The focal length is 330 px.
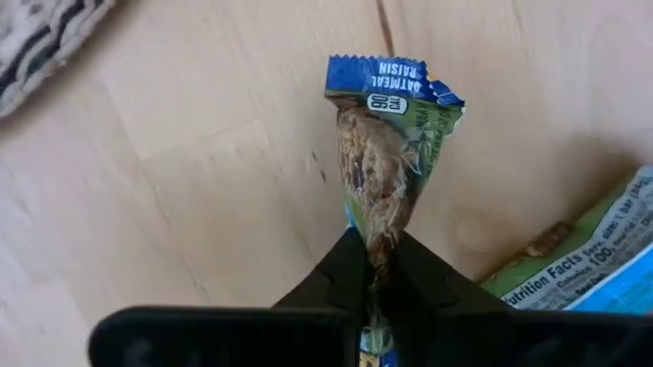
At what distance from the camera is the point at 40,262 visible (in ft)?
0.408

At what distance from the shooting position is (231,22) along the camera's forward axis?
11.2cm

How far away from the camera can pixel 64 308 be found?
127 mm

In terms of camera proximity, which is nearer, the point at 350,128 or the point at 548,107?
the point at 350,128

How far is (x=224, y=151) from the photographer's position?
118mm

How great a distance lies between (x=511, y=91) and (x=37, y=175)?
17.4 centimetres

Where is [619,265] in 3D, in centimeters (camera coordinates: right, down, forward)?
(8.6, 2.3, 9.7)

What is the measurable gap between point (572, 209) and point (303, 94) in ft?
0.355

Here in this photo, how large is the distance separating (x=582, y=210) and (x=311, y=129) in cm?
10.5

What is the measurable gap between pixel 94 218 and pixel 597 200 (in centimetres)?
18.8

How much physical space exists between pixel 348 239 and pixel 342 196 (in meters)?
0.028

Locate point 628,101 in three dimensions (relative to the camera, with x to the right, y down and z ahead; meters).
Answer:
(0.107, -0.031, 0.117)

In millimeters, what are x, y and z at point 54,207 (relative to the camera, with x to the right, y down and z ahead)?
(-102, 8, 121)

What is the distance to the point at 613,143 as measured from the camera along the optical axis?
0.119 meters

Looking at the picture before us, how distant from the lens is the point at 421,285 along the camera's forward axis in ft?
0.215

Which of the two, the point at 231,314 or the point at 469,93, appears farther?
the point at 469,93

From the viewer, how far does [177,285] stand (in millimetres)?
126

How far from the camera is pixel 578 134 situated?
0.118 metres

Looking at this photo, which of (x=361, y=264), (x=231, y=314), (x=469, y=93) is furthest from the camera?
(x=469, y=93)

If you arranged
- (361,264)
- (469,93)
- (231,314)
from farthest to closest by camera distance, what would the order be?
(469,93)
(361,264)
(231,314)

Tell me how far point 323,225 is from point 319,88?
0.049 metres

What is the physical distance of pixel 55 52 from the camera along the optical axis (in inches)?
4.36

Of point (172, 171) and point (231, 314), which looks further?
point (172, 171)
